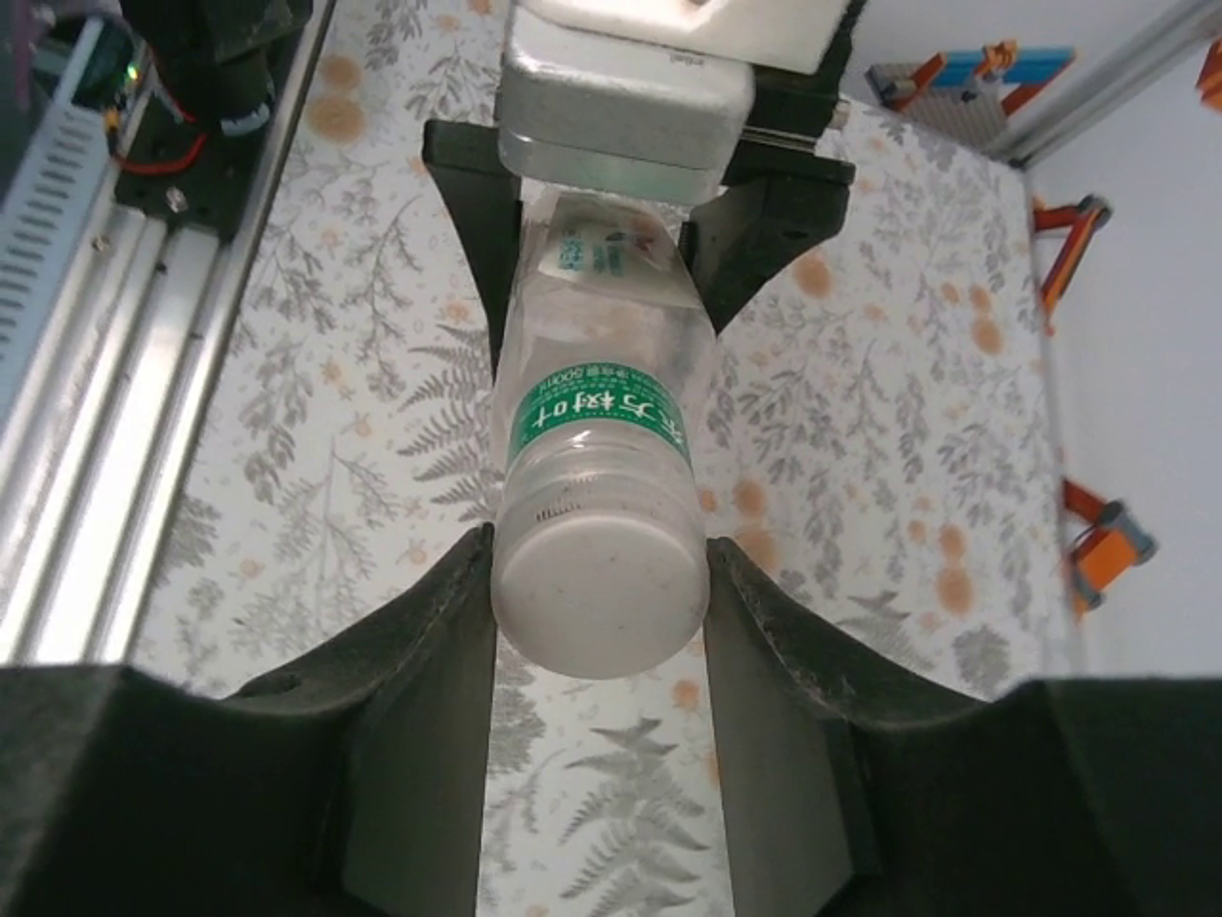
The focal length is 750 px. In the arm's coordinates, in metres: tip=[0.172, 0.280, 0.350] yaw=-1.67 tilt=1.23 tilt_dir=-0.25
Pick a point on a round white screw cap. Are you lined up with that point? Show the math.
Round white screw cap: at (602, 589)
Spot straight below the gripper: (605, 552)
Gap right in the image ≈ -0.006 m
Gap up in the image ≈ -0.010 m
Image right, in the arm's axes = (cos(yaw), sin(yaw)) = (cos(-1.67), sin(-1.67)) = (-0.099, -0.995)
Image up, in the arm's axes = (-sin(yaw), cos(yaw)) = (0.995, -0.099)
Move = gap right × image right + gap up × image up = -0.006 × (-0.099, -0.995) + (-0.010) × (0.995, -0.099) = (-0.009, 0.007) m
Goal = tip + move = (0.172, 0.280) + (-0.009, 0.007) = (0.163, 0.287) m
Length of the move = √((-0.009)² + 0.007²) = 0.011 m
Lined up (within 0.02 m)? 0.011 < 0.02, so yes
